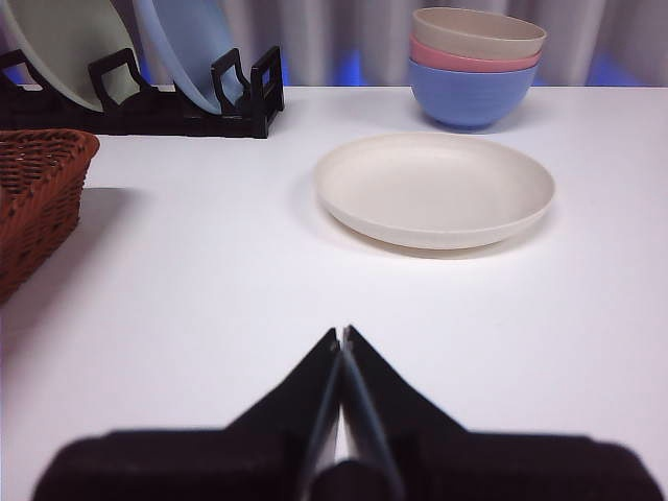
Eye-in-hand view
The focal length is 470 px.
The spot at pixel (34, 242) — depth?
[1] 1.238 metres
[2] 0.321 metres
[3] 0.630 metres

2

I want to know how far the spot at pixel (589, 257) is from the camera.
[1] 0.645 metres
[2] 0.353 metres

2

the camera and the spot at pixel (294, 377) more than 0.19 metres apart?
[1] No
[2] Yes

1

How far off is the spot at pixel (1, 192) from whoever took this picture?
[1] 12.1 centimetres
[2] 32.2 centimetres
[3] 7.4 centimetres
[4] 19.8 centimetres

2

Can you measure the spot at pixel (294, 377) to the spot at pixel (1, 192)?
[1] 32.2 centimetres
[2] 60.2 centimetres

1

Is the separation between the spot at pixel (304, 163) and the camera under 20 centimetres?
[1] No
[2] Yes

1

